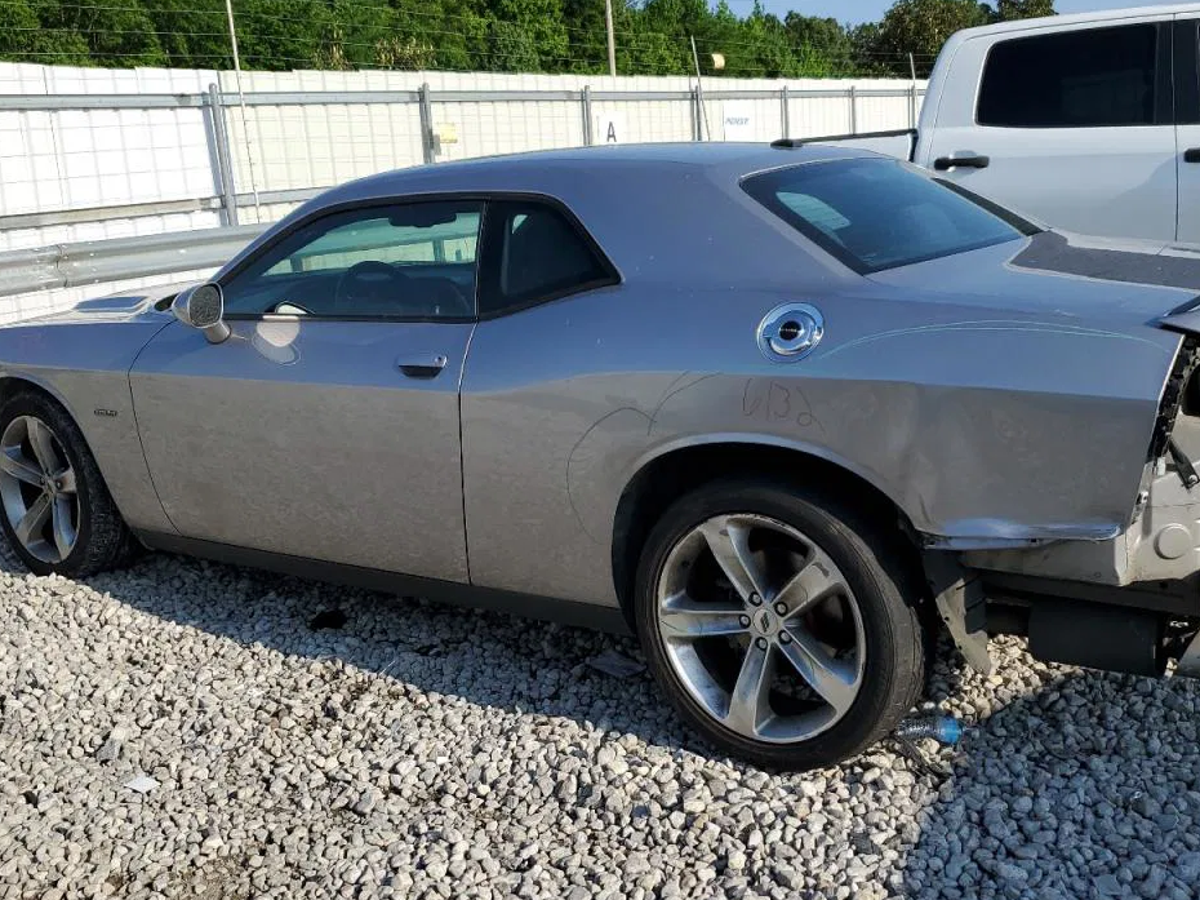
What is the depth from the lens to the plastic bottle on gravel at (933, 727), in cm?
366.8
